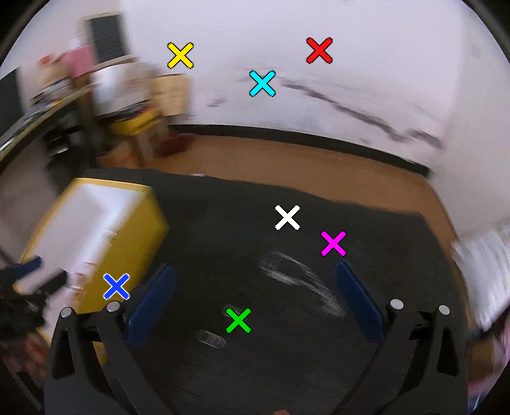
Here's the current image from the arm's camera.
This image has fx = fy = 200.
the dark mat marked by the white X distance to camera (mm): 388
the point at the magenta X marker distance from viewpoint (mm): 343
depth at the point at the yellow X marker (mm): 1101
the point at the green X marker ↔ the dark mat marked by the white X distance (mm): 219
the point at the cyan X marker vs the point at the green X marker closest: point at the green X marker
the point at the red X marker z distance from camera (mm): 937
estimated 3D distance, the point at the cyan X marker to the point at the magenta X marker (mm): 1307
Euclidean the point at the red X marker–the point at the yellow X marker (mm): 1048
